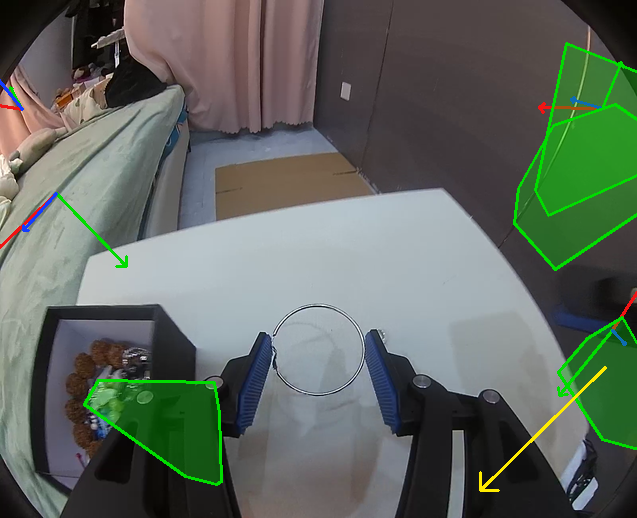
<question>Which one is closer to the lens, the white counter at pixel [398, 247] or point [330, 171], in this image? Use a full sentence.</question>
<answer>Weighing the white counter at pixel [398, 247] against point [330, 171] for camera distance, the nearer is the white counter at pixel [398, 247].</answer>
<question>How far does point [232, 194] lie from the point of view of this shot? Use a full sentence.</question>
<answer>The depth of point [232, 194] is 983 mm.</answer>
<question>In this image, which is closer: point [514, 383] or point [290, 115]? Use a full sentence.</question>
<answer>In the depth comparison of point [514, 383] and point [290, 115], the closer one is point [514, 383].</answer>
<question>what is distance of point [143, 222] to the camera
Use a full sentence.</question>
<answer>Relative to the camera, point [143, 222] sits at a depth of 454 mm.</answer>
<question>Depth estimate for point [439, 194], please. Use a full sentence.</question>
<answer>From the lens, point [439, 194] is about 280 mm away.</answer>
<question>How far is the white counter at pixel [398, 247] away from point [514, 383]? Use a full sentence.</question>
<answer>The distance separating the white counter at pixel [398, 247] and point [514, 383] is roughly 167 mm.</answer>
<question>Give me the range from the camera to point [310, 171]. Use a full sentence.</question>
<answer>The picture puts point [310, 171] at a depth of 1121 mm.</answer>
